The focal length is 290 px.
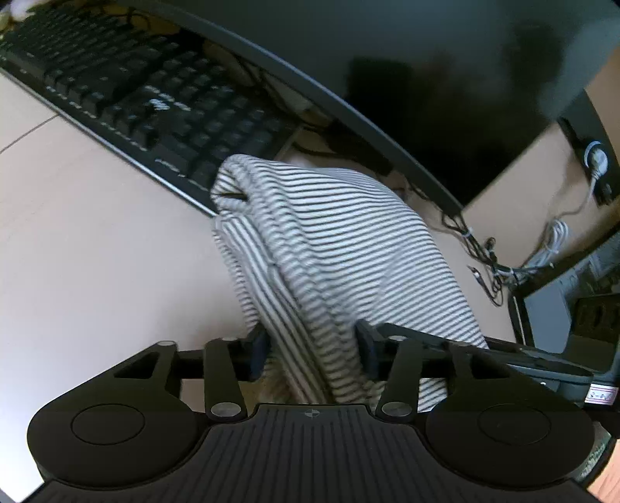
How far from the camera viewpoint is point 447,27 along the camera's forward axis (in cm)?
15.2

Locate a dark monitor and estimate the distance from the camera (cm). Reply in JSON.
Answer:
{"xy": [426, 77], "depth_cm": 18.4}

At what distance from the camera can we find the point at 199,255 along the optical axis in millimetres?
184

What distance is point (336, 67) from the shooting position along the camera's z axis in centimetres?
19.3

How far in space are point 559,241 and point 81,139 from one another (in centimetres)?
71.4

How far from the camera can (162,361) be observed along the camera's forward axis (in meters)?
0.078

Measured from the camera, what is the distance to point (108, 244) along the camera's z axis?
0.148 meters

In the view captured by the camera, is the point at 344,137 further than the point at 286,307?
Yes

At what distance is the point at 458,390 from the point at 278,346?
88 mm

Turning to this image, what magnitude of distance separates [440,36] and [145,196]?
252 millimetres

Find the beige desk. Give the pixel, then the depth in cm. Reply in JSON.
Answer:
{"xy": [97, 252], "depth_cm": 14.2}

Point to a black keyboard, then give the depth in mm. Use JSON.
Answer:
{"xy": [155, 101], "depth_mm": 185}

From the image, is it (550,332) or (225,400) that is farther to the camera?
(550,332)

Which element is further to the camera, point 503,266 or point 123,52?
point 503,266

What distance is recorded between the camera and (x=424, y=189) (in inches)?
9.51

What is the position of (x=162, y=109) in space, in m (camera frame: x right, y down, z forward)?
(-0.117, -0.117, 0.187)

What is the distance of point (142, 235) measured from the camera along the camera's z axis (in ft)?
0.543

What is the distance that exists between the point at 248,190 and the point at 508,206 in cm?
49.6

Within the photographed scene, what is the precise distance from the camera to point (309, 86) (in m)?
0.206

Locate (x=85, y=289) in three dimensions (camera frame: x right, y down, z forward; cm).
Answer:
(-12.7, 1.9, 12.7)
